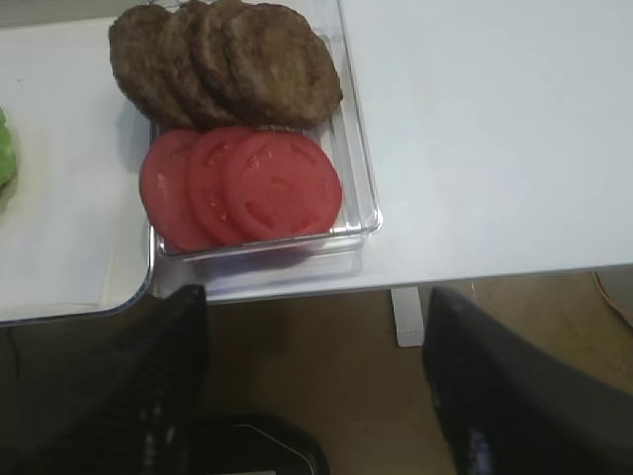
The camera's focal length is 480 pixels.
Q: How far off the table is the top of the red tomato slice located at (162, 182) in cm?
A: 6.5 cm
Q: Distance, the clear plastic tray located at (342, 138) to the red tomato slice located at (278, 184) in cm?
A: 6.9 cm
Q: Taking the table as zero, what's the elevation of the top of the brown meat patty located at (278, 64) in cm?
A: 6.6 cm
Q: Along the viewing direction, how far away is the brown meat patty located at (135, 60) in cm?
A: 28.4 cm
